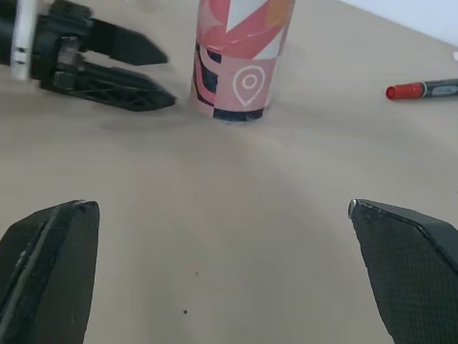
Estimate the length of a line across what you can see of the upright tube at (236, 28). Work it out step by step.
Real size ~ 6.5 cm
Opposite edges: (196, 24), (286, 34)
Size in the image = sqrt((286 - 196)**2 + (34 - 24)**2) = 91 px
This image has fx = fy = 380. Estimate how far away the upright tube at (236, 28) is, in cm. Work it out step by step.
Depth = focal length * real size / size in the image = 380 * 6.5 / 91 = 27.1 cm
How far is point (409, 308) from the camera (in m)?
0.077
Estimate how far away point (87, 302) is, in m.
0.088
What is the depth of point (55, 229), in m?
0.074
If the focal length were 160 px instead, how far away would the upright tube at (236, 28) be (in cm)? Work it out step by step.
Depth = focal length * real size / size in the image = 160 * 6.5 / 91 = 11.4 cm
